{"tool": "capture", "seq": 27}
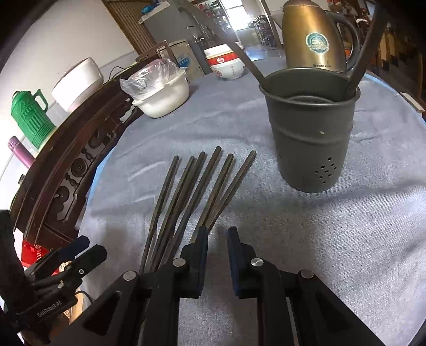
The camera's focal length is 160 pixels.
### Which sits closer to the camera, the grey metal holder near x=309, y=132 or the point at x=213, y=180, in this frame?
grey metal holder near x=309, y=132

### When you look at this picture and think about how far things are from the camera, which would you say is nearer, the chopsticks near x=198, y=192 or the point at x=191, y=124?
chopsticks near x=198, y=192

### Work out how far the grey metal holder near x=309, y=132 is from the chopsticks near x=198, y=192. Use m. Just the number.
0.142

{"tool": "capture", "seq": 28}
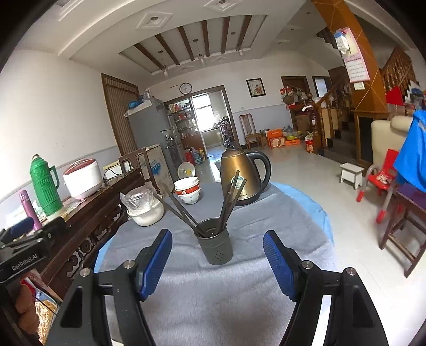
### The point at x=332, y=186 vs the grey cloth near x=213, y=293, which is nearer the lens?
grey cloth near x=213, y=293

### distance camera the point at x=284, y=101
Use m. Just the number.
4.138

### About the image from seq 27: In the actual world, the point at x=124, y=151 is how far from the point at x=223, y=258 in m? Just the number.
0.394

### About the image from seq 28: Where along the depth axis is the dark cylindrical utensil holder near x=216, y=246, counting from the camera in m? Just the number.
0.367

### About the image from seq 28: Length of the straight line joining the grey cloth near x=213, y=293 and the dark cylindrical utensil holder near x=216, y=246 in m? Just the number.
0.113

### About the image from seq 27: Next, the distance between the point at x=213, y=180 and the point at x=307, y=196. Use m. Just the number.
0.114

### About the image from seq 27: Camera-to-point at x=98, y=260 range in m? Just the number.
0.123

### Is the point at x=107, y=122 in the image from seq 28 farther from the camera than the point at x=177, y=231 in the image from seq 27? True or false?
true

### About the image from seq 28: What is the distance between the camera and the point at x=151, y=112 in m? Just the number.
2.696

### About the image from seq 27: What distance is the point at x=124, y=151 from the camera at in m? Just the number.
0.392

